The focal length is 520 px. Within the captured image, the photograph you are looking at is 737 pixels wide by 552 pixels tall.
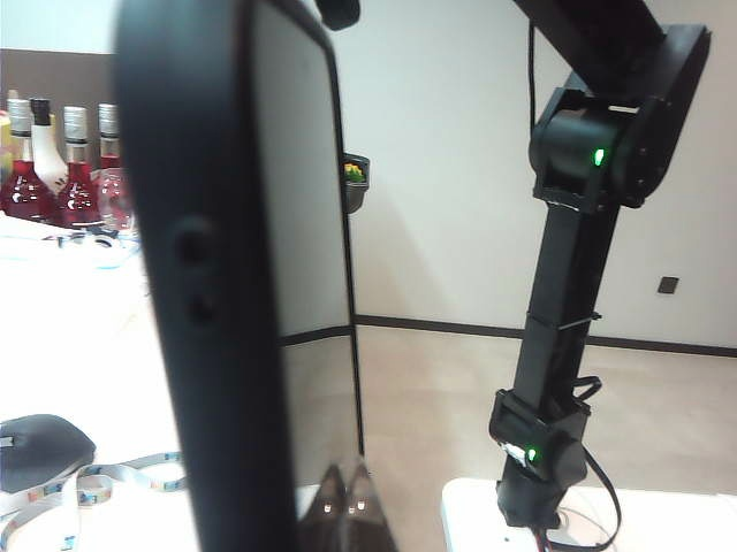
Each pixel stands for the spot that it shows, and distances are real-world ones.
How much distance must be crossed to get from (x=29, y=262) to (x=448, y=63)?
1721 millimetres

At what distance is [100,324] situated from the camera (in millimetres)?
714

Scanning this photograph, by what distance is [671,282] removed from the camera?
2.337 metres

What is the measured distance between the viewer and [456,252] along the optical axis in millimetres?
2309

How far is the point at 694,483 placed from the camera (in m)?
1.659

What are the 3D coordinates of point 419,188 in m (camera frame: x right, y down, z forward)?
(0.175, -0.377, 2.201)

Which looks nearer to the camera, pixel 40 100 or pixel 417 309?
pixel 40 100

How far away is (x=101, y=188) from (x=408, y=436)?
4.091ft

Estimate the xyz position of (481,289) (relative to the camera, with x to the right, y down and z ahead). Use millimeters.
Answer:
(471, 54, 2373)

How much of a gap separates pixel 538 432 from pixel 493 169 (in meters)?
1.848

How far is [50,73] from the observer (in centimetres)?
114.5

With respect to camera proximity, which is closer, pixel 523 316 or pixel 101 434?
pixel 101 434

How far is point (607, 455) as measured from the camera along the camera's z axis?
5.698ft

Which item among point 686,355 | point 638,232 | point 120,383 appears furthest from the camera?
point 686,355

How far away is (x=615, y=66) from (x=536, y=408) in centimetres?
27.4

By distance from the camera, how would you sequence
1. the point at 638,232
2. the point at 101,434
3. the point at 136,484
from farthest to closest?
the point at 638,232 → the point at 101,434 → the point at 136,484

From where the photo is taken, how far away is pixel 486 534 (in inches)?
19.77

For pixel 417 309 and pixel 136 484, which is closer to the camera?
pixel 136 484

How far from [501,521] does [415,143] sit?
5.891 feet

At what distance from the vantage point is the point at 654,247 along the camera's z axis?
2.275 metres

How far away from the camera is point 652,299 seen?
2.368 metres

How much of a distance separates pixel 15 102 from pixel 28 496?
2.114 feet

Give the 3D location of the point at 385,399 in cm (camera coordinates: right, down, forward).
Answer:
(2.5, 45.0, 191.9)
